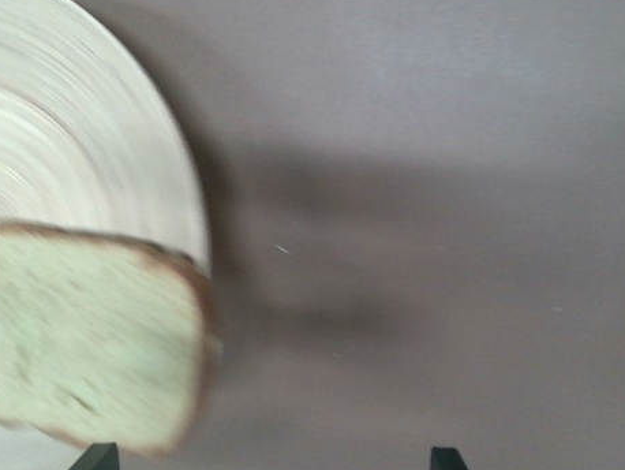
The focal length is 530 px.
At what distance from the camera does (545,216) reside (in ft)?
1.013

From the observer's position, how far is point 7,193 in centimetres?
33.3

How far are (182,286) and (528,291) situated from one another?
0.205 meters

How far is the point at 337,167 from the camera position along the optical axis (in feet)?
1.047

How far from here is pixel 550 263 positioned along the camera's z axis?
314 mm

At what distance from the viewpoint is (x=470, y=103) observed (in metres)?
0.301

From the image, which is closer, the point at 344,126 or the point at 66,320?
the point at 66,320

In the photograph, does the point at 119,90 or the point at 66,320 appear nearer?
the point at 66,320

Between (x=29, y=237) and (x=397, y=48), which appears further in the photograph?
(x=397, y=48)

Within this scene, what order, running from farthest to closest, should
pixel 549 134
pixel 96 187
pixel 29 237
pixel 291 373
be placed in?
pixel 291 373
pixel 96 187
pixel 549 134
pixel 29 237

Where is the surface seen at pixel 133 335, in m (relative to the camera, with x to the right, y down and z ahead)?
(-0.094, 0.053, 0.274)

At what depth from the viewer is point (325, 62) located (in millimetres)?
307

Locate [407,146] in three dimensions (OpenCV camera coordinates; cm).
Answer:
(5.5, -5.1, 31.1)

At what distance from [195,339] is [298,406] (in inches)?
4.74

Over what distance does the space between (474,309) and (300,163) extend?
14.0cm

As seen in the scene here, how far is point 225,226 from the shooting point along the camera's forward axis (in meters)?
0.336

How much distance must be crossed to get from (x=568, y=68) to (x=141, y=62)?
243mm

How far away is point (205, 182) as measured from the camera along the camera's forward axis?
33.1 cm

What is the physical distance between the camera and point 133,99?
30.6 cm

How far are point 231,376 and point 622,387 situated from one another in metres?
0.255

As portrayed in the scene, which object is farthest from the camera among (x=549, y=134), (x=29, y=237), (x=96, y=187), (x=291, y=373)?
(x=291, y=373)

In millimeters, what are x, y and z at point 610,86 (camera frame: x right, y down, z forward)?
(162, -80, 290)

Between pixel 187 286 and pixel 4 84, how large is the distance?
0.177 m
